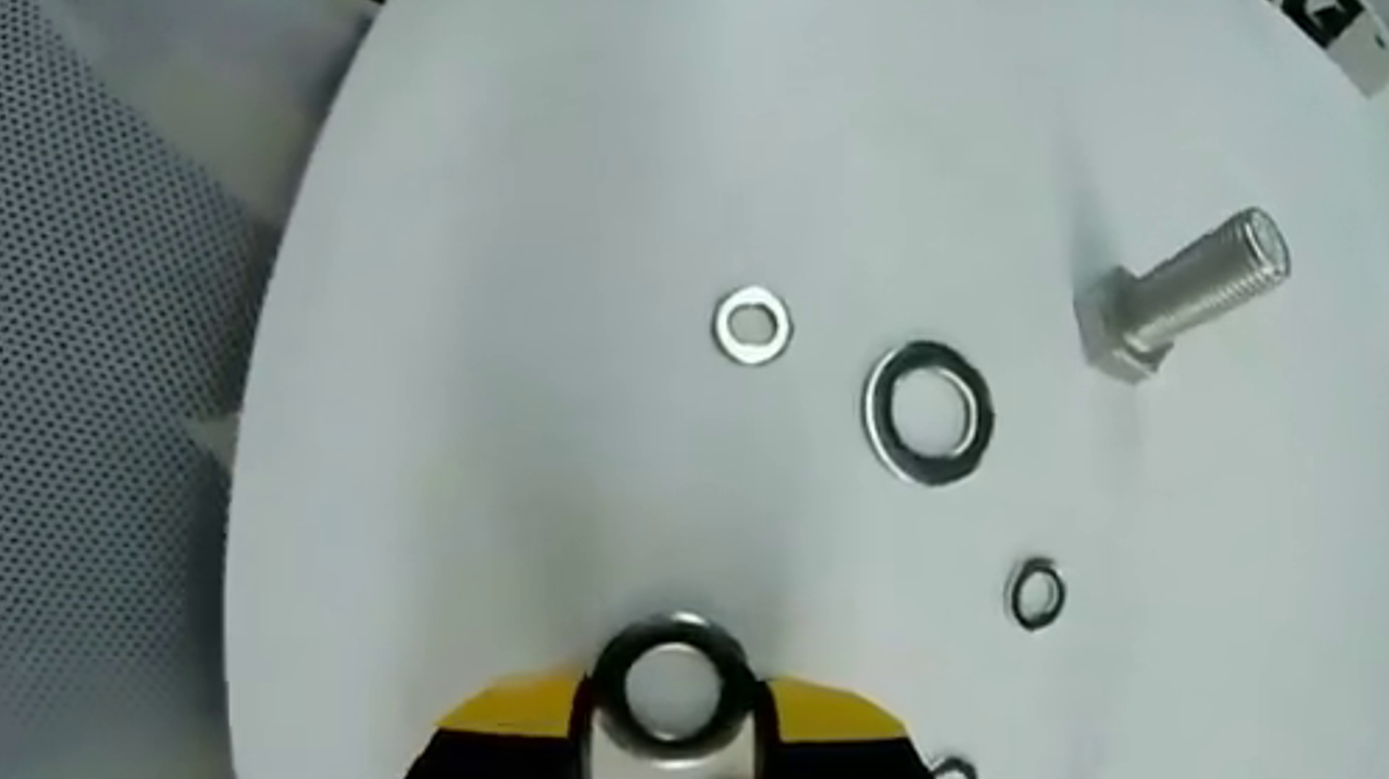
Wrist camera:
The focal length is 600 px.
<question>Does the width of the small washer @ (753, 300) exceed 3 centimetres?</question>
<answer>No</answer>
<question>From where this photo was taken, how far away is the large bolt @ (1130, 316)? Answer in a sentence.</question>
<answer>The depth is 11.3 centimetres.</answer>
